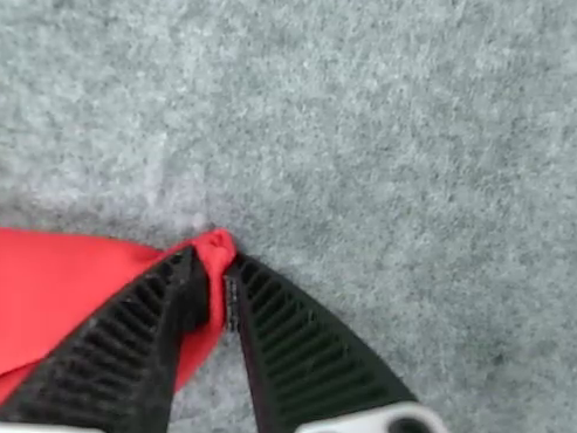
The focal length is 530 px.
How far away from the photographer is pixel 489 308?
0.138 meters

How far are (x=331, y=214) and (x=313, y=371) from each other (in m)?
0.044

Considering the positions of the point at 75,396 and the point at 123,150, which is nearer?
the point at 75,396

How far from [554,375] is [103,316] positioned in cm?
11.5

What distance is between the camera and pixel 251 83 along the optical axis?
0.386 feet

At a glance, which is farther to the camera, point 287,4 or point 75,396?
point 287,4

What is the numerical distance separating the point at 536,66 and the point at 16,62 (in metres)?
0.117

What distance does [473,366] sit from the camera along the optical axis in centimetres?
14.1

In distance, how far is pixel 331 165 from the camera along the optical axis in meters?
0.125

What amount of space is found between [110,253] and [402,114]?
0.240 feet

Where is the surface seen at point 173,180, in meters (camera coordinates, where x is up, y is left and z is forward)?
(0.008, 0.026, 0.119)

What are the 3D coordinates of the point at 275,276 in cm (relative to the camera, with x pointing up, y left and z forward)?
(-1.3, 0.3, 11.4)

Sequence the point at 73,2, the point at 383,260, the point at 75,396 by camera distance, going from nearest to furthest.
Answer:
1. the point at 75,396
2. the point at 73,2
3. the point at 383,260

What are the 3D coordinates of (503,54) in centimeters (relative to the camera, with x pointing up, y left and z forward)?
(3.7, -4.9, 12.5)

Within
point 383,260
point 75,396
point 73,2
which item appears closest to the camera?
point 75,396

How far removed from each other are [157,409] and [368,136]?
74mm

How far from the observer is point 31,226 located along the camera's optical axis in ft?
0.381

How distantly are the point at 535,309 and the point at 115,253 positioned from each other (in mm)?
104

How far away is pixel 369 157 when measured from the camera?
0.125 metres

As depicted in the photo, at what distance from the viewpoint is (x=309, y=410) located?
0.086 meters

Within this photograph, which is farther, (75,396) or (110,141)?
(110,141)

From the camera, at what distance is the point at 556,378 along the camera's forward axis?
0.478ft

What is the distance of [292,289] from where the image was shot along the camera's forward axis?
11.1 centimetres
